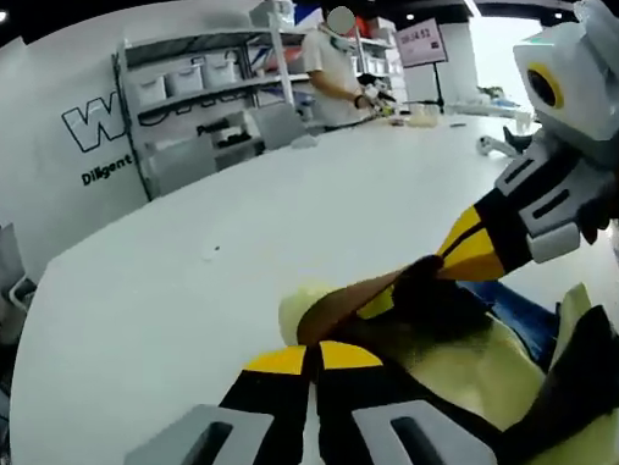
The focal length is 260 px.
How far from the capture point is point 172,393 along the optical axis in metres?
0.177

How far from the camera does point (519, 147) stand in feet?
1.829

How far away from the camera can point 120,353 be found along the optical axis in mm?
220

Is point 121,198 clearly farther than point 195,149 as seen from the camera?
Yes

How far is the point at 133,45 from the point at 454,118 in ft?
7.610

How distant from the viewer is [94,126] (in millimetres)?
1596

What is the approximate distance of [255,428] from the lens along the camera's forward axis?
0.160 ft

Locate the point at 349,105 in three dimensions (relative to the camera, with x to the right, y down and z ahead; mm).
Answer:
(253, -784, 1457)

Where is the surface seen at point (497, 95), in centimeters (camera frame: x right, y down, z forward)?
(271.1, -193.3, 259.0)

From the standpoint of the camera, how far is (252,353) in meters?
0.214

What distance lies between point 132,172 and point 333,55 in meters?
2.016

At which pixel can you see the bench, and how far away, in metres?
(213, 253), 0.393 metres

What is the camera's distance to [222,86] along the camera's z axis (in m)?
1.849

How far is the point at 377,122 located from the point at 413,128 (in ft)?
1.215

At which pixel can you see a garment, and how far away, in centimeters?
(445, 314), 18.7 centimeters

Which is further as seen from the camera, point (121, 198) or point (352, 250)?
point (121, 198)

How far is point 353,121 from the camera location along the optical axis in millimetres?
1500

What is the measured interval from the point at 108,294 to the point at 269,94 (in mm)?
3125

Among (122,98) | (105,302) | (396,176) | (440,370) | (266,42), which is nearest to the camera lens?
(440,370)
